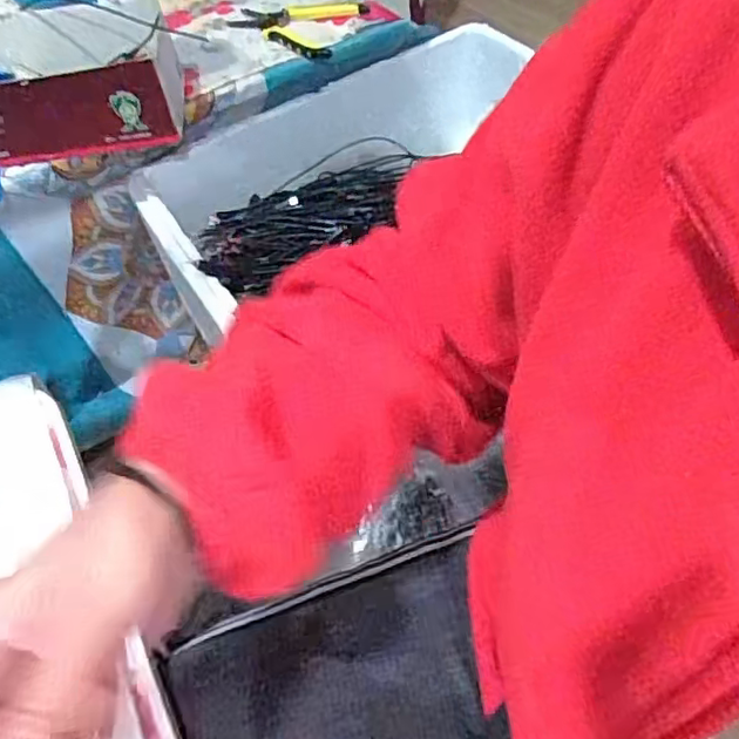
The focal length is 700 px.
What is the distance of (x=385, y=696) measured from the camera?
0.437 meters

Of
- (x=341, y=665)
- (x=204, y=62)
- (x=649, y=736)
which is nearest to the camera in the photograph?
(x=649, y=736)

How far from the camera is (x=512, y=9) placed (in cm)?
185.6

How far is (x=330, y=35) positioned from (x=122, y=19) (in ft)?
0.783

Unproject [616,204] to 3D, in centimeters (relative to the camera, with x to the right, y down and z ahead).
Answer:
(8.9, -6.1, 24.2)

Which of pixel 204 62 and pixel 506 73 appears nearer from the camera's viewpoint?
pixel 204 62

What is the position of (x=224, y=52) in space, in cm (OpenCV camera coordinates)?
(-16.6, -37.0, 76.1)

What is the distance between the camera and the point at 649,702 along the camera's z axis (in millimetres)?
242

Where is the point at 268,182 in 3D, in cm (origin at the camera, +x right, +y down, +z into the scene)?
(-12.9, -24.7, 87.4)

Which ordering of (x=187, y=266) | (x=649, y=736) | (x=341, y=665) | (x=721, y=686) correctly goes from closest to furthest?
1. (x=721, y=686)
2. (x=649, y=736)
3. (x=341, y=665)
4. (x=187, y=266)

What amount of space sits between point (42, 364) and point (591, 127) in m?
0.812

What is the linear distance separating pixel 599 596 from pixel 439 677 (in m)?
0.208

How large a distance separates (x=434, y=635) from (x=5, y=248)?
0.600 meters

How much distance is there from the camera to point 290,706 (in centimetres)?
42.5

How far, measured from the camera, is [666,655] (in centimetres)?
23.6

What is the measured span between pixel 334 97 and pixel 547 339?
64.1cm

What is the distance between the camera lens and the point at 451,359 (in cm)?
38.0

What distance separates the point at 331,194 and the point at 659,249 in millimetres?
576

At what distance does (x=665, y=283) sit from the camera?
0.231m

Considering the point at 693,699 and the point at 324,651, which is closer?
the point at 693,699

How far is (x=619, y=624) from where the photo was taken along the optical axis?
0.842 ft

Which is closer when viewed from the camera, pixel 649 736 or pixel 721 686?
pixel 721 686

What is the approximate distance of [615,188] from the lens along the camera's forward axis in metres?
0.241
